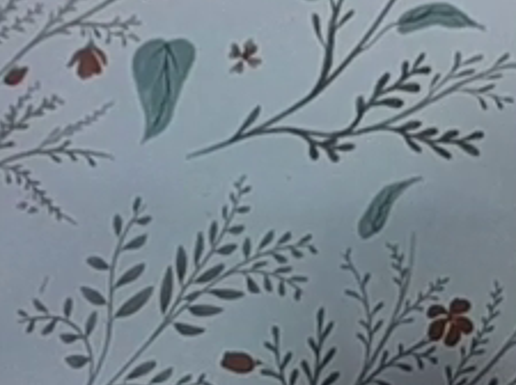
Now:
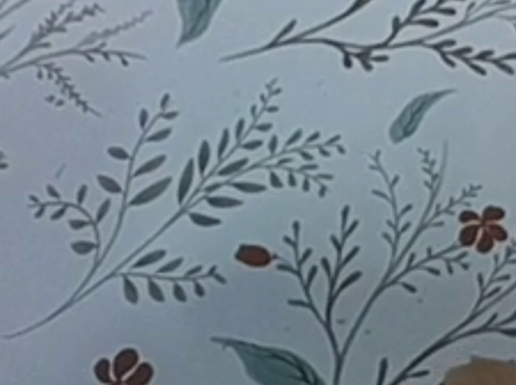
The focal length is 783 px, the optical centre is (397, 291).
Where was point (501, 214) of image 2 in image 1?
[467, 306]
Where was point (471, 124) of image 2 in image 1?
[437, 214]
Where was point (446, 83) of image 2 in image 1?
[411, 171]
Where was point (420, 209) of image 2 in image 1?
[391, 307]
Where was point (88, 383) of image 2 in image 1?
out of view
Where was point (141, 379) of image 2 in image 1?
out of view
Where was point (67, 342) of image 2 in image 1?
out of view
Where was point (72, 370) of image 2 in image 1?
out of view
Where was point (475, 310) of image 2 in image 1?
out of view
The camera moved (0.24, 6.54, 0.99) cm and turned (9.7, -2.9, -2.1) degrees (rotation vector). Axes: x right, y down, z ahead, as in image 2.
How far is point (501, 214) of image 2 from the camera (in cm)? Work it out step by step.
In image 1: (467, 306)
Lens distortion: small
Corrected for the turn = (467, 306) rotated by (-9.7, 2.9, 2.1) degrees = (506, 444)
Shift in y = 444 - 214 = 230 px
Pixels from centre = 444 - 291 = 153 px
Depth = (focal length * move down - pixels from centre * move ahead) / shift = (783 * 6.54 - 153 * 0.99) / 230 = (5120.82 - 151.47) / 230 = 4969.35 / 230 = 21.6 cm
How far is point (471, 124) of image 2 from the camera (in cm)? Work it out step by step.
In image 1: (437, 214)
Lens distortion: small
Corrected for the turn = (437, 214) rotated by (-9.7, 2.9, 2.1) degrees = (477, 349)
Shift in y = 349 - 124 = 225 px
Pixels from centre = 349 - 291 = 58 px
Depth = (focal length * move down - pixels from centre * move ahead) / shift = (783 * 6.54 - 58 * 0.99) / 225 = (5120.82 - 57.42) / 225 = 5063.4 / 225 = 22.5 cm
